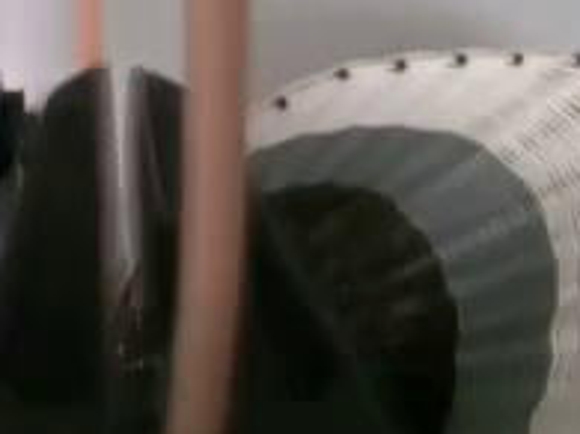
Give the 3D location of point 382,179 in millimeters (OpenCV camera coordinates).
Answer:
(78, -35, 914)

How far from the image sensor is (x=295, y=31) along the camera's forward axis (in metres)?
1.159

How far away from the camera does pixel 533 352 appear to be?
0.822 meters

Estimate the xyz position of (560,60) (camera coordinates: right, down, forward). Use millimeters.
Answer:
(173, -106, 691)

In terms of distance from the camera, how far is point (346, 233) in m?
0.997

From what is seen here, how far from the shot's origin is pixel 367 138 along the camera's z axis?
803mm

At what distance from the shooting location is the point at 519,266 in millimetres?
857

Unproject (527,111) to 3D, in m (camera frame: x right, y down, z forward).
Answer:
(0.165, -0.078, 0.748)

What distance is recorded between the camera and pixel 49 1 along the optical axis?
1.056 m

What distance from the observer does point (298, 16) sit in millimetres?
1163

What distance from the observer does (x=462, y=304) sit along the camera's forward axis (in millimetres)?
945

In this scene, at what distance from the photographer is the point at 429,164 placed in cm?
86.7
